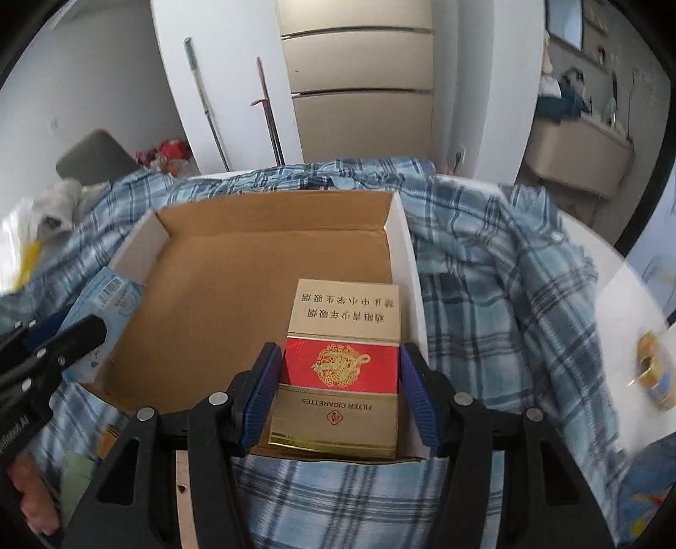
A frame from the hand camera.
The nearer to the camera, of point <143, 376> and point <333, 126>, is point <143, 376>.
The nearer to the camera, of point <523, 422> and point <254, 497>, is point <523, 422>.
The nearer to the camera, of point <305, 62> and point <190, 134>, is point <305, 62>.
The image puts point <167, 394> at a depth of 14 centimeters.
